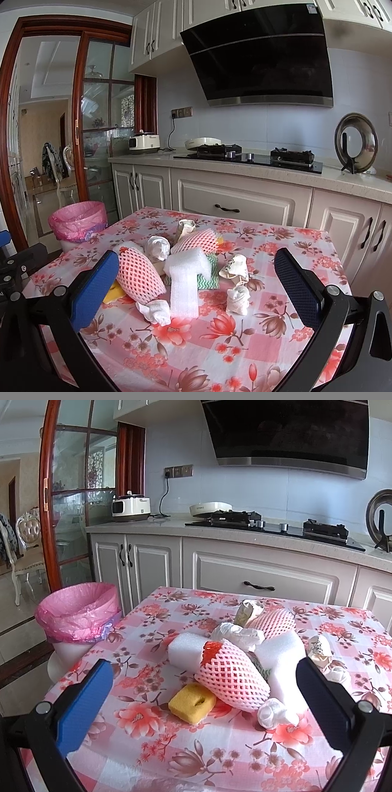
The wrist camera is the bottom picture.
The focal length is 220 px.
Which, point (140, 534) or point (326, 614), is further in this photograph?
point (140, 534)

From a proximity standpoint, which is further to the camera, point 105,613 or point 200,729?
point 105,613

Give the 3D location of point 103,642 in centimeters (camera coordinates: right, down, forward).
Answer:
(-22.5, 11.2, 49.7)

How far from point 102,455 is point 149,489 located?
0.51 meters

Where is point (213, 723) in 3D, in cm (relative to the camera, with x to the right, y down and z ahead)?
(2.5, 19.7, 30.4)

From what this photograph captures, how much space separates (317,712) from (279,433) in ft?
4.17

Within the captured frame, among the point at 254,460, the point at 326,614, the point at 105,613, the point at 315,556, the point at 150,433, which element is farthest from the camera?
the point at 150,433

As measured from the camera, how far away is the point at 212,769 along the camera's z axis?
0.23 m

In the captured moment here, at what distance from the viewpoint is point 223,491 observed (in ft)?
4.44

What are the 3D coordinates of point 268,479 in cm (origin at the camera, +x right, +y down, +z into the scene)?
(43.7, -71.8, 117.1)

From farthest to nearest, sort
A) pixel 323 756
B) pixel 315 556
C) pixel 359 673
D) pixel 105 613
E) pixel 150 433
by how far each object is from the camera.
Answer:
pixel 150 433
pixel 315 556
pixel 105 613
pixel 359 673
pixel 323 756

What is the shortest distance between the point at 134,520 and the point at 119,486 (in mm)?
458

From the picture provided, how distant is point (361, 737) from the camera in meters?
0.04

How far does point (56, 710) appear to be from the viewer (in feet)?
0.22

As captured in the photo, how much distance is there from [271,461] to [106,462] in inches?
49.16

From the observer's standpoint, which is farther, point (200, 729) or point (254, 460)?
point (254, 460)

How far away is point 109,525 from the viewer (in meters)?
1.23

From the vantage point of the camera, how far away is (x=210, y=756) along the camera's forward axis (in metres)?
0.25

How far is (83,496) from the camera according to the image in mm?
1381

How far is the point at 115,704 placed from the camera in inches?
13.07

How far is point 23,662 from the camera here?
3.890 ft

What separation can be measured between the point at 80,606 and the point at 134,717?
0.48 meters

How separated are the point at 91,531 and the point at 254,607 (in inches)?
48.39
